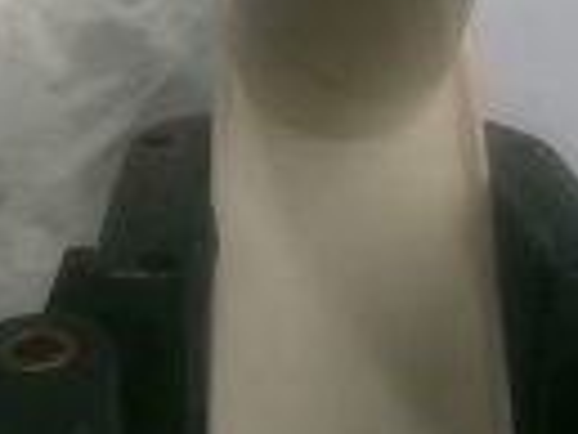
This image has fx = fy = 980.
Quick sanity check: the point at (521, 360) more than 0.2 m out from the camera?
No

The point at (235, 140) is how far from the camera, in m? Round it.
Depth: 0.10 m.

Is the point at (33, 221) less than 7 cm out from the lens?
No

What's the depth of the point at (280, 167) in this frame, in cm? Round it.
I'd say 10 cm.

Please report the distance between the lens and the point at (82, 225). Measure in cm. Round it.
About 18 cm.

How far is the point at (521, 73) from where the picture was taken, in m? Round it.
Depth: 0.25 m.

